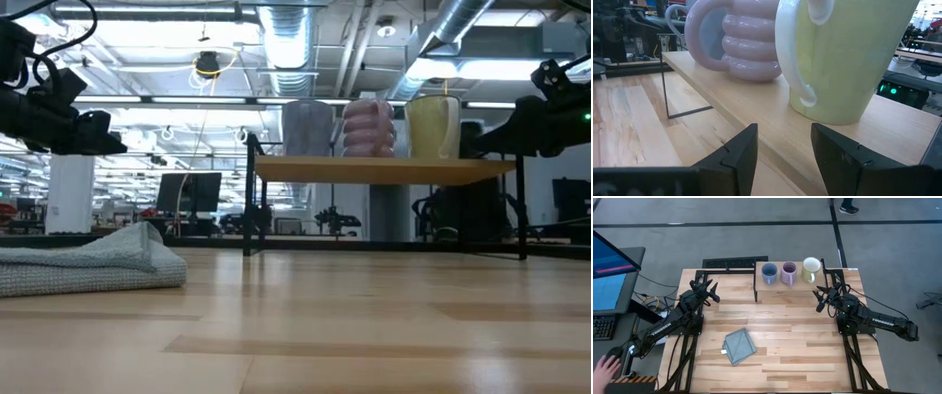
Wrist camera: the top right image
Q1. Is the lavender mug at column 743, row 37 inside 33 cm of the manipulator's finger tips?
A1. Yes

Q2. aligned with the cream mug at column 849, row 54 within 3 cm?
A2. No

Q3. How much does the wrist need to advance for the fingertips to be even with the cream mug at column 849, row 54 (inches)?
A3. 1.5 in

